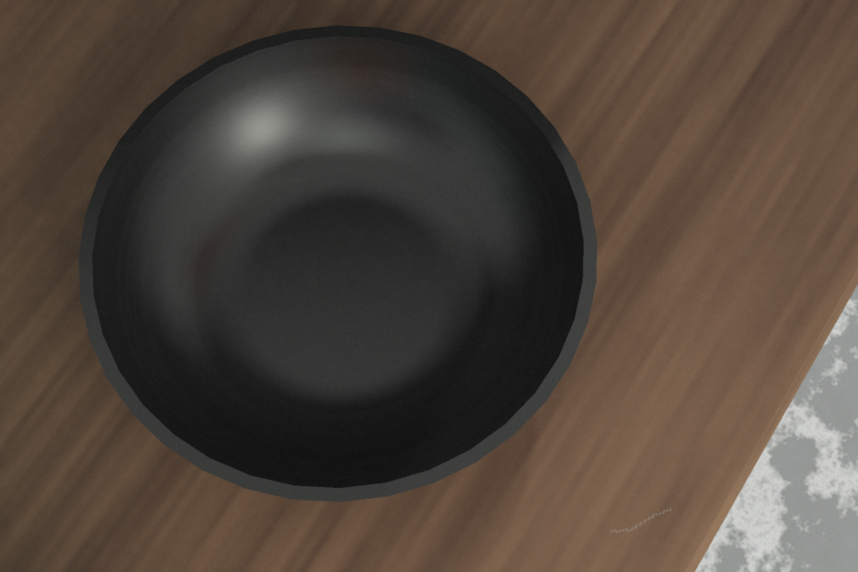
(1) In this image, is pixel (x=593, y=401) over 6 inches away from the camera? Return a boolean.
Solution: true
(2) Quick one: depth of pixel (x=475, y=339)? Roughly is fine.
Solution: 14 inches
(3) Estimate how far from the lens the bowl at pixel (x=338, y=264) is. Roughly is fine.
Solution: 15 inches
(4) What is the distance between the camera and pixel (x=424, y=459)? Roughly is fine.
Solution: 13 inches
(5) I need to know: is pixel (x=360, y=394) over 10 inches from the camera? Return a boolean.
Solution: true
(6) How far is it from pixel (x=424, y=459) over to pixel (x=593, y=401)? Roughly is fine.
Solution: 2 inches
